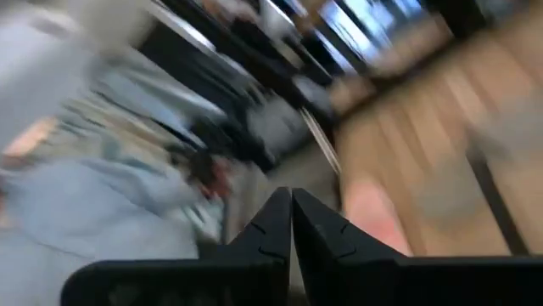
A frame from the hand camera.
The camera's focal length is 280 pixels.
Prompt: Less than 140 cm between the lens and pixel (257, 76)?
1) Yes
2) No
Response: 1

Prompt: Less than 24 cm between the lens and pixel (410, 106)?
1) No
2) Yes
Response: 1

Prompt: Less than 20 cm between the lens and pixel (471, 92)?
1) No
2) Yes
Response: 1

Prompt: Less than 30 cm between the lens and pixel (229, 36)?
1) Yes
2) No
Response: 2

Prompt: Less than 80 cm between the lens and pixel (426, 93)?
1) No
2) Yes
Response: 2

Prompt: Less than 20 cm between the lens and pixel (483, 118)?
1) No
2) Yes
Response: 1

